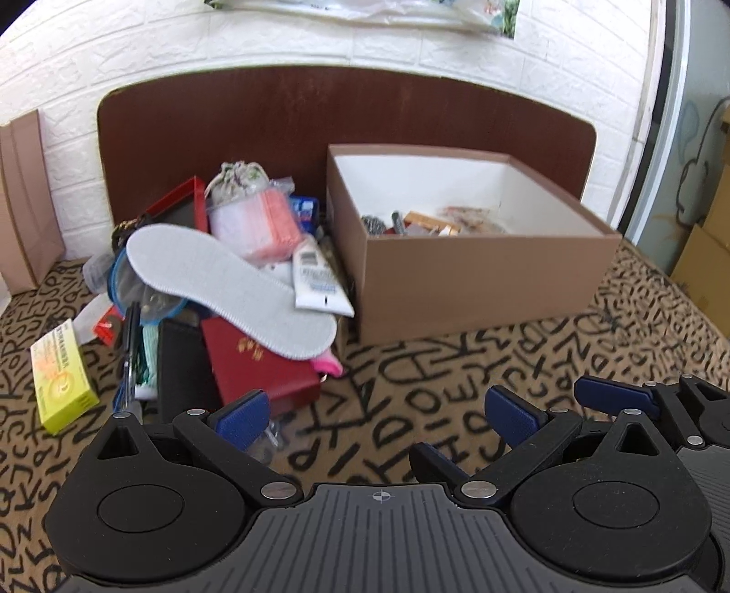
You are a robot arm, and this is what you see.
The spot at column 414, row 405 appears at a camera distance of 26.9 cm.
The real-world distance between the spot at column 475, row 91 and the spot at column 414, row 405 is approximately 45.5 cm.
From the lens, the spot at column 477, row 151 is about 48.1 cm away.
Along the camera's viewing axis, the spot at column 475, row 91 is 42.6 cm out.
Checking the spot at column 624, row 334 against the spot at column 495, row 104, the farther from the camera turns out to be the spot at column 495, row 104.
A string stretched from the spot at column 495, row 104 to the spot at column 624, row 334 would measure 39.2 cm.
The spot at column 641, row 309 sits 41.9 cm from the camera.
